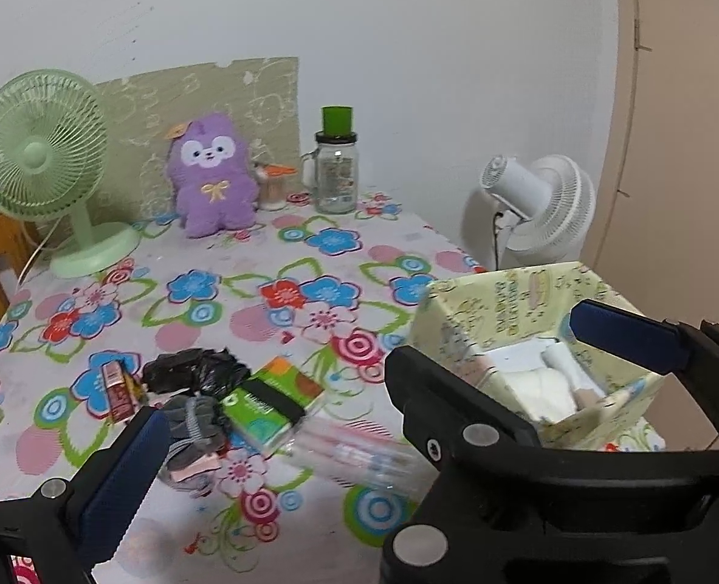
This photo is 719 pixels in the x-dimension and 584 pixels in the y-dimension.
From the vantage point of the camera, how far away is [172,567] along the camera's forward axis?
6.81 inches

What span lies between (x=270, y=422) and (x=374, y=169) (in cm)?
65.0

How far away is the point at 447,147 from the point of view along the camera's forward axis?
0.830 meters

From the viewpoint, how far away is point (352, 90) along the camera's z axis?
674 mm

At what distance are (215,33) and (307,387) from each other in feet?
2.014

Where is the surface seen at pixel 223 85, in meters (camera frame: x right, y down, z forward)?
(-0.235, -0.376, 0.570)

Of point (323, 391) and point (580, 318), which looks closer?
point (580, 318)

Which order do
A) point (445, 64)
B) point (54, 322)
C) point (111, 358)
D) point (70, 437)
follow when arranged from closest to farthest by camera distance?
point (70, 437), point (111, 358), point (54, 322), point (445, 64)

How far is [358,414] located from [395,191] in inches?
25.17

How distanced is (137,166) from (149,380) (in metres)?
0.483

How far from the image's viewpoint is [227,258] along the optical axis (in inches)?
19.89

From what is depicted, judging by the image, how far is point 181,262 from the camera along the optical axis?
492 millimetres

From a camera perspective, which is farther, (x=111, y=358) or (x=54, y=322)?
(x=54, y=322)

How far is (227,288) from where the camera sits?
44.3 centimetres

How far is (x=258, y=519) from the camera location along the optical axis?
21.5 centimetres

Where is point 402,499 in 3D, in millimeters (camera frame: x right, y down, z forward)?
(33, 146, 236)

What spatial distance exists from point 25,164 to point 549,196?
3.181 feet

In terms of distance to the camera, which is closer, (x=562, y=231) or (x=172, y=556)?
(x=172, y=556)

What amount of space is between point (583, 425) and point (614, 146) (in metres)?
1.216

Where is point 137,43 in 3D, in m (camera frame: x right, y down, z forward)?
(-0.366, -0.439, 0.456)

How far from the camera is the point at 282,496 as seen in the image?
23.2 centimetres

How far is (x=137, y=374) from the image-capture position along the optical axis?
0.311m

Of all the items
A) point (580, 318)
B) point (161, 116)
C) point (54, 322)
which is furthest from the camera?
point (161, 116)
